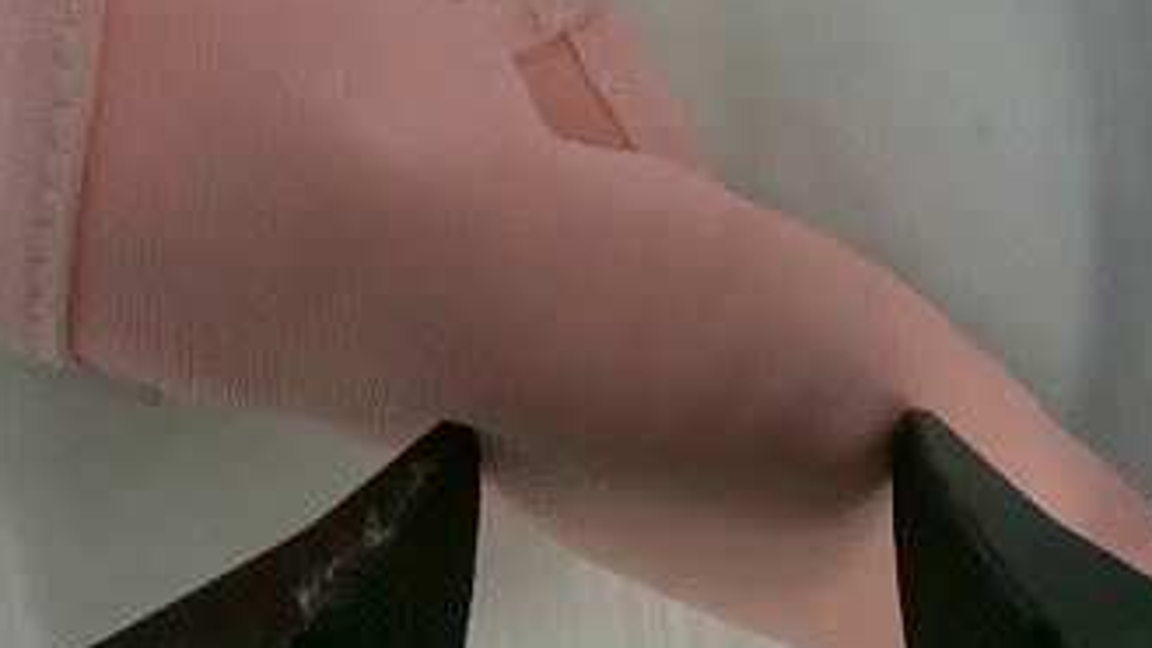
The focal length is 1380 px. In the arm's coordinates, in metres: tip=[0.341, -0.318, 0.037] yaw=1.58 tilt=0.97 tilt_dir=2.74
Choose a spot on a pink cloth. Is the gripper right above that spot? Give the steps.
Pink cloth: pixel (260, 169)
Spot straight below the gripper: (672, 443)
Gap right in the image ≈ -0.042 m
Gap up in the image ≈ 0.029 m
Image right, in the arm's axes = (cos(yaw), sin(yaw)) = (cos(1.58), sin(1.58)) = (-0.009, 1.000)
Image up, in the arm's axes = (-sin(yaw), cos(yaw)) = (-1.000, -0.009)
Move = gap right × image right + gap up × image up = -0.042 × (-0.009, 1.000) + 0.029 × (-1.000, -0.009) = (-0.029, -0.042) m
New position = tip + move = (0.341, -0.318) + (-0.029, -0.042) = (0.312, -0.360) m
Distance to move = √((-0.029)² + (-0.042)²) = 0.051 m
Lined up (within 0.02 m)? 0.051 ≥ 0.02, so no
